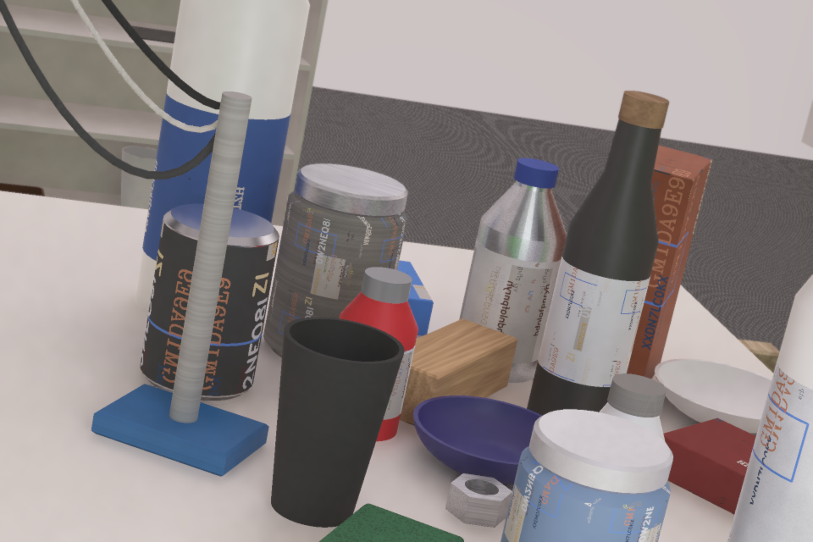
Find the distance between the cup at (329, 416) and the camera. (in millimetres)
913 millimeters
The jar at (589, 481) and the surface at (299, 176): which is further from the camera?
The surface at (299, 176)
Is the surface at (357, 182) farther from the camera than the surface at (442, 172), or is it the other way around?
The surface at (442, 172)
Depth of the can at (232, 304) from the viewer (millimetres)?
1058 millimeters
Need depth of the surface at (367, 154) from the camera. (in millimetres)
4884 millimeters
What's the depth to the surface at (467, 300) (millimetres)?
1219 millimeters
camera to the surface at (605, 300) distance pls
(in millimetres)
1107 millimeters
